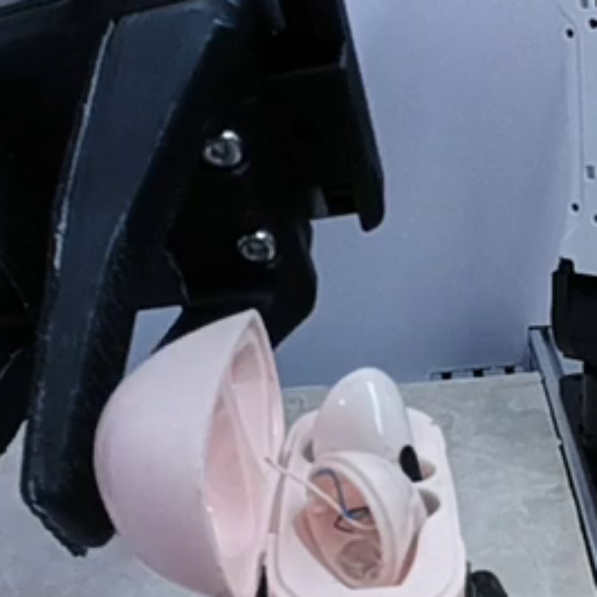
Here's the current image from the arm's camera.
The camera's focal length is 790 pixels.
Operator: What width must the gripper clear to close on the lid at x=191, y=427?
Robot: 18 millimetres
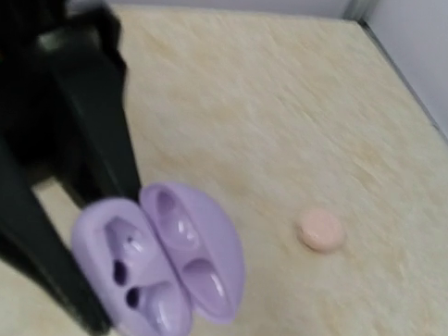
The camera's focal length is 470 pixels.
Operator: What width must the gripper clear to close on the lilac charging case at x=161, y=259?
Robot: 44 millimetres
